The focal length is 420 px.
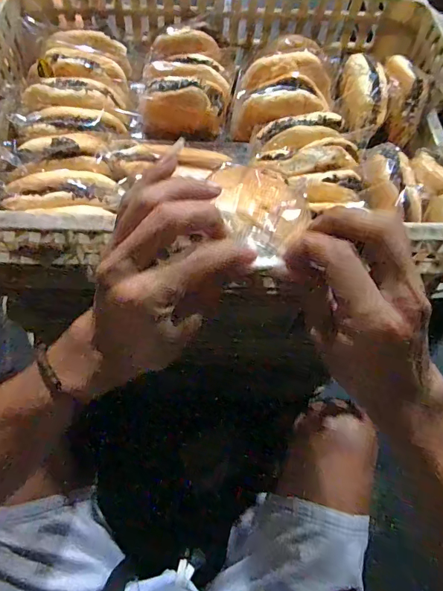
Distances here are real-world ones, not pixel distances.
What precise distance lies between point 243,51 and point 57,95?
29.6 cm

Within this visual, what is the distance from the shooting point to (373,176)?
50.6 cm

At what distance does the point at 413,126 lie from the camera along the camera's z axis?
56.7cm

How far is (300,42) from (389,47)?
0.136 metres

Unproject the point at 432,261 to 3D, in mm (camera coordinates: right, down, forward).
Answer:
(228, -40, 471)

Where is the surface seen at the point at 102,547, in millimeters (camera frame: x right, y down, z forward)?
(-143, 295, 536)

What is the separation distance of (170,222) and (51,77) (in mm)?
436

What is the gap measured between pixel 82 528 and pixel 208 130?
52.4 cm

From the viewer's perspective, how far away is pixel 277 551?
1.631 feet

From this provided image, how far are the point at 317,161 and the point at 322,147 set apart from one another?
0.019m

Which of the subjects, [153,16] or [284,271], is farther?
[153,16]

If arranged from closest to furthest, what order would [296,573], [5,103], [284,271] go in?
[284,271] < [296,573] < [5,103]

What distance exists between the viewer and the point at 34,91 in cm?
52.7

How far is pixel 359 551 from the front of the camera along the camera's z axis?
49.4 cm

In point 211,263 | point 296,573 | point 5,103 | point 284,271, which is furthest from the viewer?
point 5,103

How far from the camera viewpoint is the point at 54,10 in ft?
1.862

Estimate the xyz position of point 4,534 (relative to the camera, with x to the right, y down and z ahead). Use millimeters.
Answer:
(-229, 247, 467)

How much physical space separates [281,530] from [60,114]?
551 millimetres

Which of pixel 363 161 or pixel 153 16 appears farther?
pixel 153 16

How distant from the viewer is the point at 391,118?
1.894 feet

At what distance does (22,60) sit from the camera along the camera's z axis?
571mm

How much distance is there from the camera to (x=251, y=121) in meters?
0.567

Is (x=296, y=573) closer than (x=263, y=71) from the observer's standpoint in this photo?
Yes
